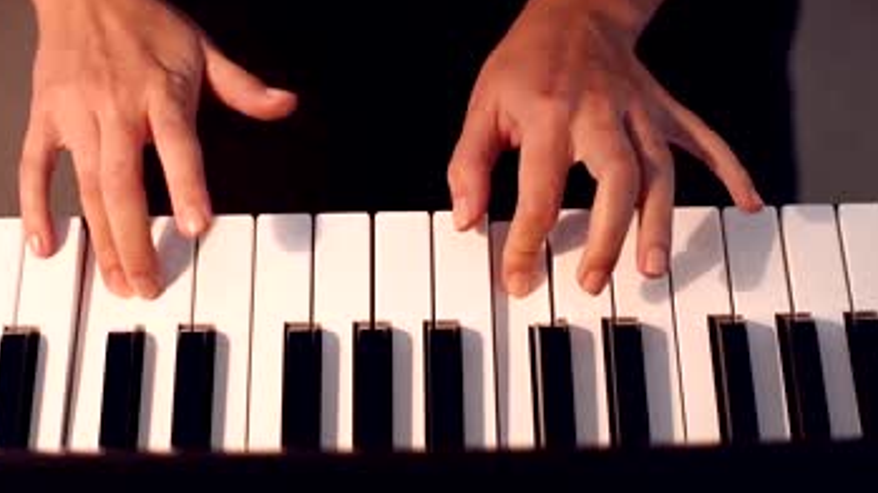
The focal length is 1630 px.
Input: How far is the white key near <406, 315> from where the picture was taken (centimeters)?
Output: 66.2 centimeters
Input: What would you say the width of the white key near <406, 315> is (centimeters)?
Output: 2.3 centimeters
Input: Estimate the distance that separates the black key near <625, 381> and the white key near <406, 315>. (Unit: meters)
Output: 0.091 meters
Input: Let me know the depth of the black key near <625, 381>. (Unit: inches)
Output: 25.4 inches
